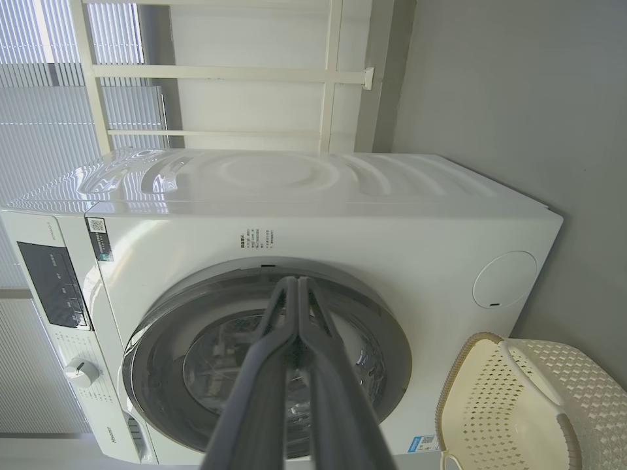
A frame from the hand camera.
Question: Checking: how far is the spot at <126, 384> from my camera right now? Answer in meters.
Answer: 0.437 m

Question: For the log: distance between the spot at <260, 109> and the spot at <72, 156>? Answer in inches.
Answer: 27.7 in

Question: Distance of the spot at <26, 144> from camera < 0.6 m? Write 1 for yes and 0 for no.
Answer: 0

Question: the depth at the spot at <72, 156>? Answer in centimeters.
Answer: 108.4 cm

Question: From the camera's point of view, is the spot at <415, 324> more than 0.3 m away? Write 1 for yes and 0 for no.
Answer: 1

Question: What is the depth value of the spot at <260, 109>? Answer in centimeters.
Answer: 114.9 cm

